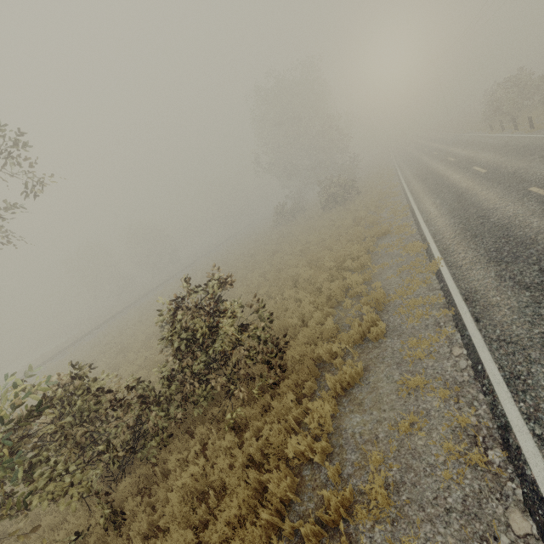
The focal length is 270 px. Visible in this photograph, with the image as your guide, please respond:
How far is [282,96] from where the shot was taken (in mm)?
34344

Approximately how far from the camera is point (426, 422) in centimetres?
469

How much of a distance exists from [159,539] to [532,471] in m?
6.10

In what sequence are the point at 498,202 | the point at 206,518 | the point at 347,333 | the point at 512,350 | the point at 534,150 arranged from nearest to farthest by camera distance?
the point at 512,350
the point at 206,518
the point at 347,333
the point at 498,202
the point at 534,150

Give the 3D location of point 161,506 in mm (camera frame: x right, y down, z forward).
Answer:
(-2463, 5240, 6086)

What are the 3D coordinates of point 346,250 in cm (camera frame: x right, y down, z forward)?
(378, -110, 1384)

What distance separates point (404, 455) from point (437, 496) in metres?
0.69

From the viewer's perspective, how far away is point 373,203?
20.4 m

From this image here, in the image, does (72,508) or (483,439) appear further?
(72,508)

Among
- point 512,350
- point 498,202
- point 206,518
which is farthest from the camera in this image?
point 498,202

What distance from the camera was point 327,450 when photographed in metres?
5.05

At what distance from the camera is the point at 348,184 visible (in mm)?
27234

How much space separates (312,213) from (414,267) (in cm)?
2300

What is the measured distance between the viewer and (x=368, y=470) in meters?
4.46

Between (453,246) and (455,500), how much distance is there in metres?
7.75

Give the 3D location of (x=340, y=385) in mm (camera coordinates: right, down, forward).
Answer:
(1585, 2629, 6301)

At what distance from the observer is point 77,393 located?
5562 millimetres

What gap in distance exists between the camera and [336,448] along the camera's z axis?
5.09 m

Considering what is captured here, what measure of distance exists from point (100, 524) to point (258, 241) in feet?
95.9

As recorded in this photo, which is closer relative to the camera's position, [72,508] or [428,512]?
[428,512]

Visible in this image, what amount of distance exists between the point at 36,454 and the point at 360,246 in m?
13.3

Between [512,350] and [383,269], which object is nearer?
[512,350]

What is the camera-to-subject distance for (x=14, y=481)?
183 inches
